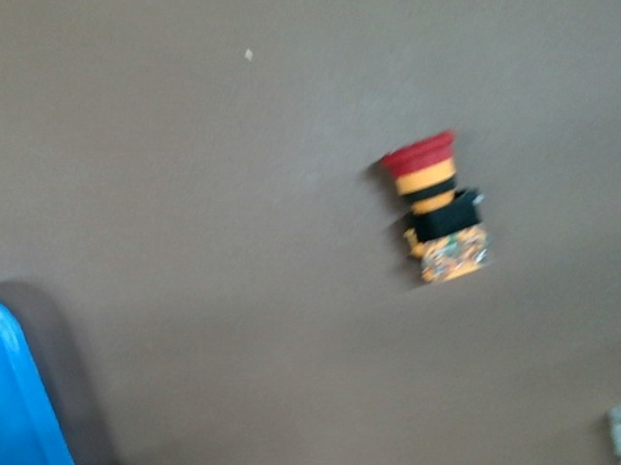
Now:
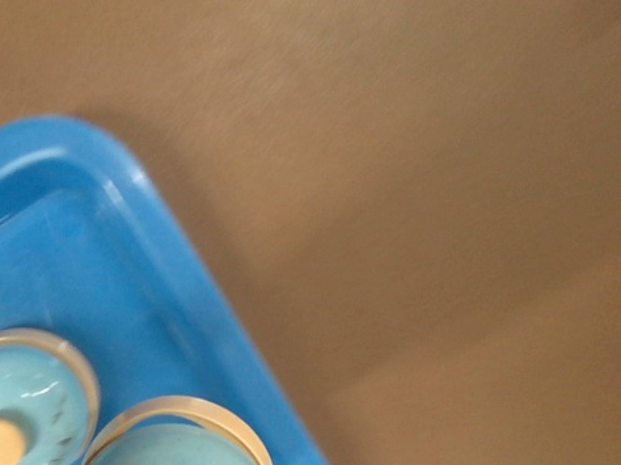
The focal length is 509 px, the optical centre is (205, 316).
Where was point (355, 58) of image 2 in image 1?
[191, 285]
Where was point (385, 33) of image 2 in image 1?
[214, 274]
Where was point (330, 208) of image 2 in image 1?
[159, 375]
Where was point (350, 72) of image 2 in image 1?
[186, 293]
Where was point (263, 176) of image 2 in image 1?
[118, 344]
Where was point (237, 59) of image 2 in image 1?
[115, 271]
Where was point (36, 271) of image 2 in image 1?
out of view
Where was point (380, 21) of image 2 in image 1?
[211, 267]
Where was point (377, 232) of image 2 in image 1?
[189, 398]
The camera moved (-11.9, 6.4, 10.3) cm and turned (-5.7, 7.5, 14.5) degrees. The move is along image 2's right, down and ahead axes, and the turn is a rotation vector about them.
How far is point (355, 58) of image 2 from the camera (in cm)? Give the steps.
In image 1: (191, 285)
Lens distortion: small
With the camera's turn undone = (191, 285) rotated by (5.7, -7.5, -14.5) degrees = (110, 247)
Disparity in x = 110 - 355 = -245 px
Pixels from centre = 110 - 205 = -95 px
Depth = (focal length * move right - pixels from centre * move ahead) / disparity = (509 * (-11.9) - (-95) * 10.3) / (-245) = (-6057.1 - (-978.5)) / (-245) = -5078.6 / (-245) = 20.7 cm
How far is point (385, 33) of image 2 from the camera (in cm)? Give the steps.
In image 1: (214, 274)
Lens distortion: small
With the camera's turn undone = (214, 274) rotated by (5.7, -7.5, -14.5) degrees = (130, 230)
Disparity in x = 130 - 385 = -255 px
Pixels from centre = 130 - 205 = -75 px
Depth = (focal length * move right - pixels from centre * move ahead) / disparity = (509 * (-11.9) - (-75) * 10.3) / (-255) = (-6057.1 - (-772.5)) / (-255) = -5284.6 / (-255) = 20.7 cm
